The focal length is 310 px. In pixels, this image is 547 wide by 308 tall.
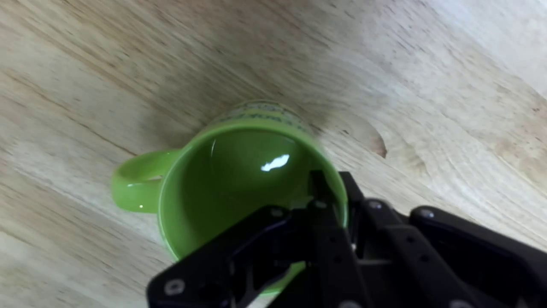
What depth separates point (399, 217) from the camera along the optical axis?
0.125m

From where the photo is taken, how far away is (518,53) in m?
0.224

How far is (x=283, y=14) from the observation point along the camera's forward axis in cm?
20.9

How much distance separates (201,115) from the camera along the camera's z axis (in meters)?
0.224

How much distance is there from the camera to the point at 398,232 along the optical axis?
101 mm

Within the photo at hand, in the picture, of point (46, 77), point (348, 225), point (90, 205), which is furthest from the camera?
point (90, 205)

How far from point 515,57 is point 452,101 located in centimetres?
5.2

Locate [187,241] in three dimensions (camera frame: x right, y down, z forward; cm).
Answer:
(-4.6, 4.4, 16.3)

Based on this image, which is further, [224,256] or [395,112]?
[395,112]

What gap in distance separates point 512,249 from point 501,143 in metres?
0.177

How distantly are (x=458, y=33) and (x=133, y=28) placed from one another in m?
0.221

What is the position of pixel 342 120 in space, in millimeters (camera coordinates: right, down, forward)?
(49, -26, 230)

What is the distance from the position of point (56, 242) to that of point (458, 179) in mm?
318

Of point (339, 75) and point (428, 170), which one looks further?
point (428, 170)

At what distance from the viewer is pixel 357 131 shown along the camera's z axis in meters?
0.233

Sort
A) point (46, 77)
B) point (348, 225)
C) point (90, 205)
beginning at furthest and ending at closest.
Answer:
1. point (90, 205)
2. point (46, 77)
3. point (348, 225)

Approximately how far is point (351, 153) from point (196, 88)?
0.404 feet

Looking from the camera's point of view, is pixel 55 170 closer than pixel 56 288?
Yes

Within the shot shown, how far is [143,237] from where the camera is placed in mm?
246

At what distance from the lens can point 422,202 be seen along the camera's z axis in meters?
0.250

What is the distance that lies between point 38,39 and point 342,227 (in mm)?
228

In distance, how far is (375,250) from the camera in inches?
4.33

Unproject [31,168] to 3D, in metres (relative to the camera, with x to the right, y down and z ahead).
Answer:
(-0.177, 0.009, 0.228)
